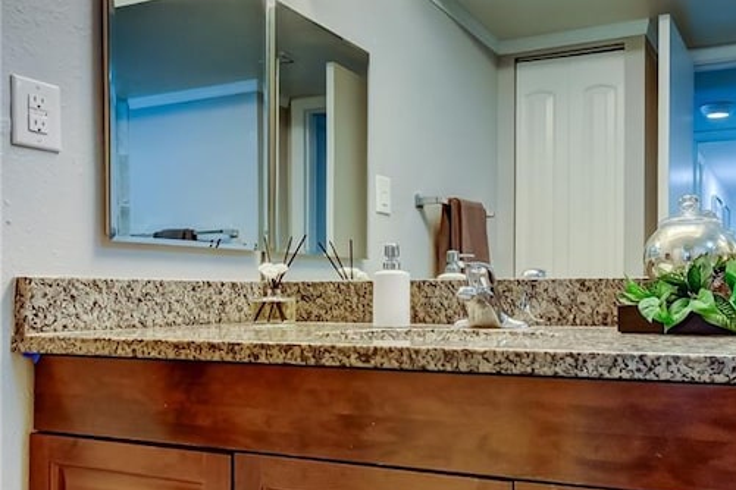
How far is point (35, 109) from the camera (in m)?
1.271
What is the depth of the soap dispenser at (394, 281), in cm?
151.9
